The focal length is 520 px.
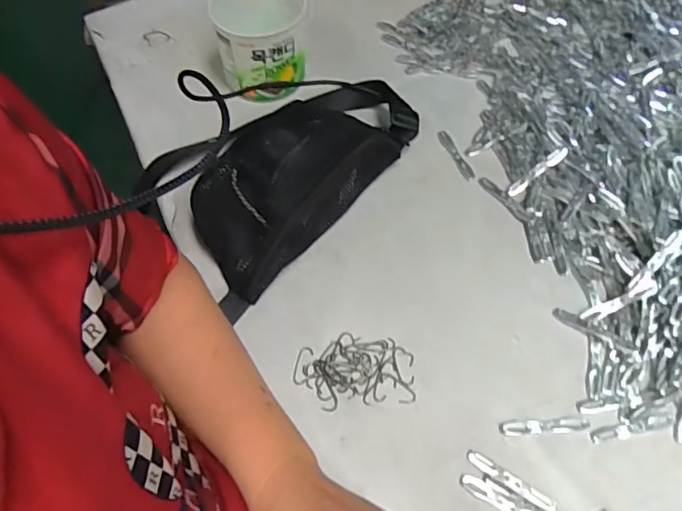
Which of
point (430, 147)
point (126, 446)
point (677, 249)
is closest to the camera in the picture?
point (126, 446)

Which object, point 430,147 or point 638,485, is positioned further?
point 430,147

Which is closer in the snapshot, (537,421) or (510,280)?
(537,421)

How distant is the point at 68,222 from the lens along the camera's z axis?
206mm

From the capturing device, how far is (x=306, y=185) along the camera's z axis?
18.08 inches

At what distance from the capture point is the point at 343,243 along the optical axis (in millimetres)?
509

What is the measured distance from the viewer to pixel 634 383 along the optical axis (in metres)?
0.44

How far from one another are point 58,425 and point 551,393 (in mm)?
374

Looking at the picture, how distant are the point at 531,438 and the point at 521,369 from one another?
56mm

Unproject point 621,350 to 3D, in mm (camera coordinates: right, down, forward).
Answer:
(234, 80, 452)

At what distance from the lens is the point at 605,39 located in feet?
2.16

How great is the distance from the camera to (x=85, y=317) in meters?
0.23

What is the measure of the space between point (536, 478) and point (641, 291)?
18.8 centimetres

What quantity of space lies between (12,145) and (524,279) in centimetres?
41.8

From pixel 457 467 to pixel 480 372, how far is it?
3.17 inches

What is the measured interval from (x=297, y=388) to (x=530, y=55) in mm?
478

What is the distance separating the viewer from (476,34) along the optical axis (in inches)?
25.83

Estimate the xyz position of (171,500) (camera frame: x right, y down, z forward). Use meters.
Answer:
(-0.083, 0.120, 0.245)

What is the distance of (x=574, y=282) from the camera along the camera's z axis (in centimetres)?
49.1

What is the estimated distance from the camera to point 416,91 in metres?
0.61

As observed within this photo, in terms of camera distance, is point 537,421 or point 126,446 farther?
point 537,421

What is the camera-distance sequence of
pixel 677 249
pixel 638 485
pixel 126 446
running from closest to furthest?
pixel 126 446
pixel 638 485
pixel 677 249

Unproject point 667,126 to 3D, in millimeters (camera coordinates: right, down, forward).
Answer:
(330, -129, 560)
